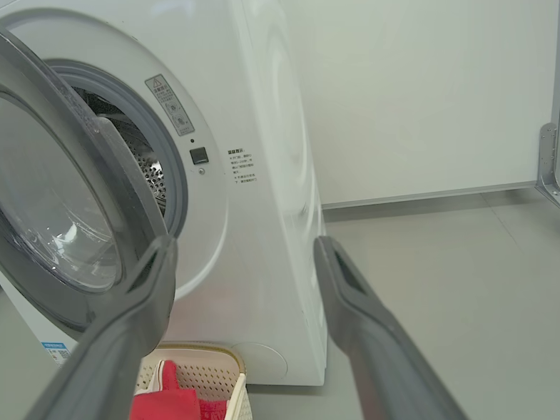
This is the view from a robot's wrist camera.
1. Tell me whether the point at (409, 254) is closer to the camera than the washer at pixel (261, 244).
No
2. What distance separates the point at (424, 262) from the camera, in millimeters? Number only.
938
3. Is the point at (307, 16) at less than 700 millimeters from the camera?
No
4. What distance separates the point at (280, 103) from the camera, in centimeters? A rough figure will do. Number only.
57
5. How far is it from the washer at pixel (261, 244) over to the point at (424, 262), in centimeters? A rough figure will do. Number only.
60
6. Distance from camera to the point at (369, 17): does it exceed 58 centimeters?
Yes
